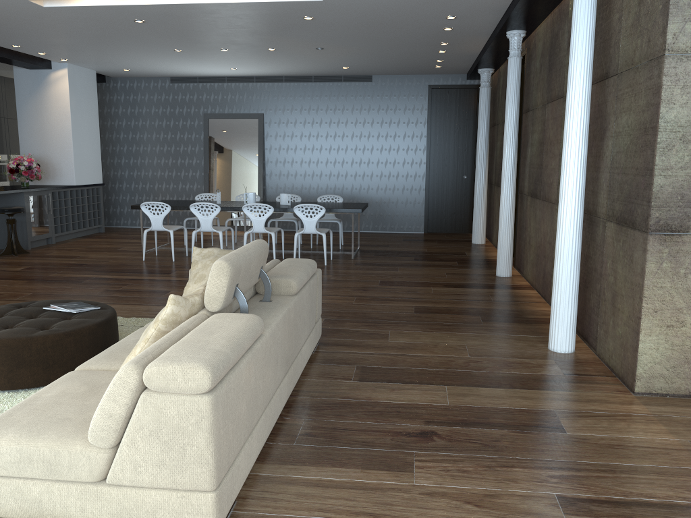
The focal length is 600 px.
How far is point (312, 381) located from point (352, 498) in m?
1.37

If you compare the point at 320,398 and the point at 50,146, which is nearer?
the point at 320,398

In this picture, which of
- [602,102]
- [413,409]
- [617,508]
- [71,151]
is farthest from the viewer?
[71,151]

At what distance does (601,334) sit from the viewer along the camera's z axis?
4313mm

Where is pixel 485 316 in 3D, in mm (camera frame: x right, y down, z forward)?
(1285, 529, 5491)

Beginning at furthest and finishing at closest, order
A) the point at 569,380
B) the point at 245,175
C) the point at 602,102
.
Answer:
the point at 245,175 > the point at 602,102 > the point at 569,380

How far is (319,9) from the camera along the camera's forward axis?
20.9ft

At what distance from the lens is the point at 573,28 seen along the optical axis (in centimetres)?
416

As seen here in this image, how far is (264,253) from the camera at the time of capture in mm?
3452

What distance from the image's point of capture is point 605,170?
4313 millimetres

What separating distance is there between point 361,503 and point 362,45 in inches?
282

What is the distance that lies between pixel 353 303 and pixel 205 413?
12.8ft

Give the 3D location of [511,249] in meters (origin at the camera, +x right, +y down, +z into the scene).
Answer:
(2.03, -0.12, 7.33)

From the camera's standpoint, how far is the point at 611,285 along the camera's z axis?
4135 mm

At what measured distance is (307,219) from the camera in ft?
26.3

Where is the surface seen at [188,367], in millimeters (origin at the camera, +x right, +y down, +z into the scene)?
(-556, 384, 2122)

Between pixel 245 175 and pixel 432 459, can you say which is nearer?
pixel 432 459

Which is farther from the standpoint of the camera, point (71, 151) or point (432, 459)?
point (71, 151)

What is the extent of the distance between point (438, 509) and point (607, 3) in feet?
12.4

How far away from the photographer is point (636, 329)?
3.66 metres

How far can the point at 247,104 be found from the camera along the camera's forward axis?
11.7 m

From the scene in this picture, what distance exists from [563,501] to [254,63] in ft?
29.4

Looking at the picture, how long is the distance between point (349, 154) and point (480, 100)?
9.21 ft
